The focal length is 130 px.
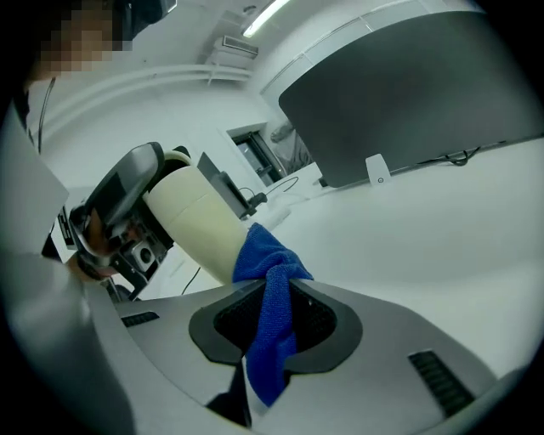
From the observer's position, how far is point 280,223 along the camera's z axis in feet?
1.19

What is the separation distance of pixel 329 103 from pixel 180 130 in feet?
6.29

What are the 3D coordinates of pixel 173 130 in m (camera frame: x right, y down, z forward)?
(-1.306, -1.077, 1.158)

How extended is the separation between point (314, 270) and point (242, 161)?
1977mm

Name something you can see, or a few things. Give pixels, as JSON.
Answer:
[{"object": "container", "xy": [200, 222]}, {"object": "cloth", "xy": [270, 297]}]

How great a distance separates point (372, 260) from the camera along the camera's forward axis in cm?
12.2

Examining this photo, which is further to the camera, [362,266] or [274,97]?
[274,97]

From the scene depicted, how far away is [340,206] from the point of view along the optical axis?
24.9 cm

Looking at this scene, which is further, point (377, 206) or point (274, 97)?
point (274, 97)

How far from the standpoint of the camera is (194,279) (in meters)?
0.40

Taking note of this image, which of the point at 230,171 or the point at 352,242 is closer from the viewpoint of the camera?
the point at 352,242

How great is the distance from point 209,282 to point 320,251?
32.4 cm

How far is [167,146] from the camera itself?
3.627 feet

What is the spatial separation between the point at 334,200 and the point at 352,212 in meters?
0.08

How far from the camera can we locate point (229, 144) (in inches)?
66.59

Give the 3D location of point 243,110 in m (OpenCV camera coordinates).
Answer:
(-0.655, -1.988, 1.968)

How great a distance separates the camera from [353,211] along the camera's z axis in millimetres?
213

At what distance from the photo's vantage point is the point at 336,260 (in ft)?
0.51
